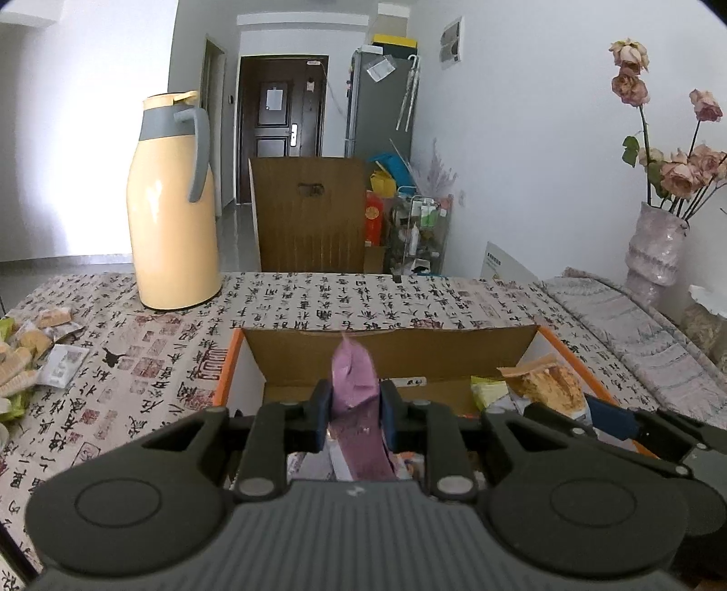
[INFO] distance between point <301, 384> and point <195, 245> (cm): 26
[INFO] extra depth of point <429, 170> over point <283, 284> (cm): 177
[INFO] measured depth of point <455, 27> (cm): 158
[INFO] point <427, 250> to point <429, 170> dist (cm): 68
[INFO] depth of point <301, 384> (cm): 34
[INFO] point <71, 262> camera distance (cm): 233
